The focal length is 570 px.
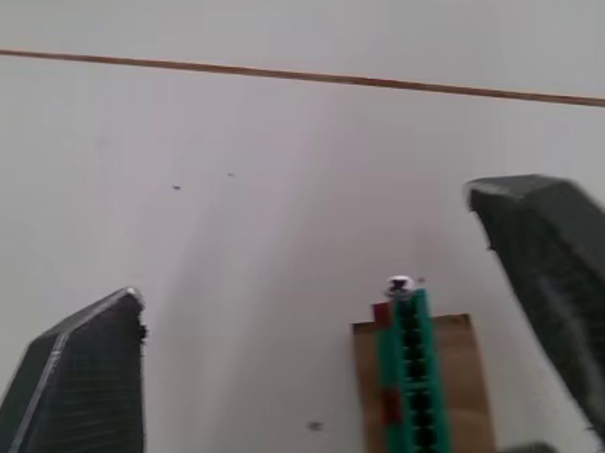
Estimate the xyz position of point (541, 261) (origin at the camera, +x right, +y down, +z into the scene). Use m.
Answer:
(0.033, 0.005, 0.080)

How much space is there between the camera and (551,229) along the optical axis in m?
0.076

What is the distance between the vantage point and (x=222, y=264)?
15.8 centimetres

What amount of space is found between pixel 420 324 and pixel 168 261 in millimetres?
74

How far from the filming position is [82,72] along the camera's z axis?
21.5cm

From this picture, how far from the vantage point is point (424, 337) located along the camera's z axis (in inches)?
4.69

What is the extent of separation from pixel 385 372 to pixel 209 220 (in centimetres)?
7.1

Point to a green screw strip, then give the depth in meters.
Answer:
[414,380], 0.116 meters

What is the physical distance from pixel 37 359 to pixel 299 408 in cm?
7.4

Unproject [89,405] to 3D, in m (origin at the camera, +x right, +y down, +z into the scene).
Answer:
(-0.030, 0.025, 0.076)

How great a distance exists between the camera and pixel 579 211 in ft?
0.252

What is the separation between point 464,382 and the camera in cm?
12.5

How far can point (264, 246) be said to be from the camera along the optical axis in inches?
6.38

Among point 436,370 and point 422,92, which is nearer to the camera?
point 436,370

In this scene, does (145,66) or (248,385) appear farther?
(145,66)

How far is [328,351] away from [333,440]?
22 mm

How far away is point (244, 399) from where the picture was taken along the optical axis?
13.4cm
